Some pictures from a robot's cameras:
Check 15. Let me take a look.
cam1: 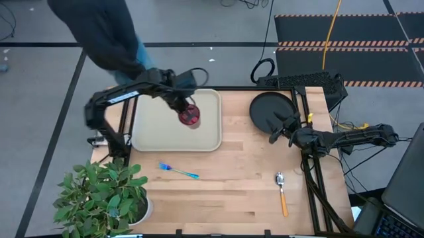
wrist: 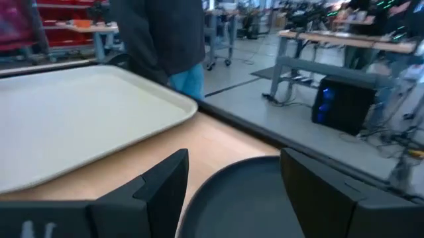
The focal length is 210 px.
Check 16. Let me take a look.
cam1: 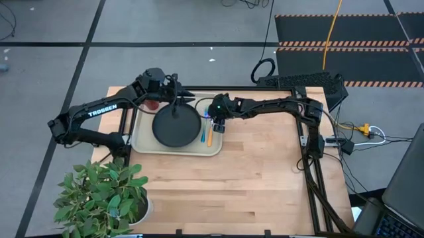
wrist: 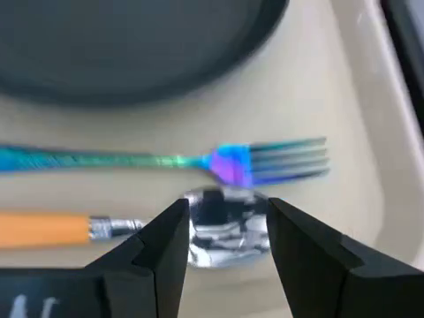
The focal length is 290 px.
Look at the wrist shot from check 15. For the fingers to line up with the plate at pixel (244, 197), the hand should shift 26 millimetres right.
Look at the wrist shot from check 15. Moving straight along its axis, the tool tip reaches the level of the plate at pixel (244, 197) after 103 millimetres.
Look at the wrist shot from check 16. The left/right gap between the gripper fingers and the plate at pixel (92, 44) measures 76 millimetres left.
